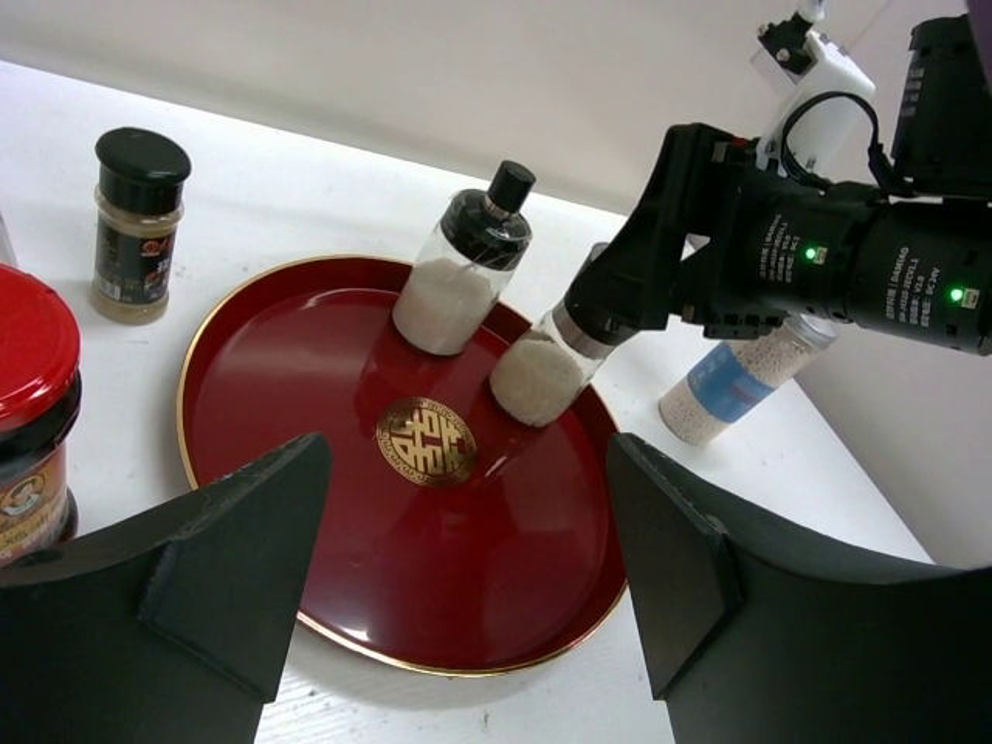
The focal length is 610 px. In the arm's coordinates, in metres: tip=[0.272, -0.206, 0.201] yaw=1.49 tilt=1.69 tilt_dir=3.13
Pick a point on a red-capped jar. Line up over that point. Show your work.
Red-capped jar: pixel (39, 332)
Going straight down, the gripper lands at: (276, 695)
Error right in the image ≈ -0.113 m
Error up in the image ≈ 0.038 m
Image right, in the arm's axes = (cos(yaw), sin(yaw)) = (cos(1.49), sin(1.49)) = (0.081, 0.997)
Image up, in the arm's axes = (-sin(yaw), cos(yaw)) = (-0.997, 0.081)
Move = error right × image right + error up × image up = -0.113 × (0.081, 0.997) + 0.038 × (-0.997, 0.081) = (-0.047, -0.110) m
New position = tip + move = (0.272, -0.206) + (-0.047, -0.110) = (0.225, -0.316) m
Distance to move = √((-0.047)² + (-0.110)²) = 0.120 m
Lined up before moving (within 0.02 m)? 0.120 ≥ 0.02, so no
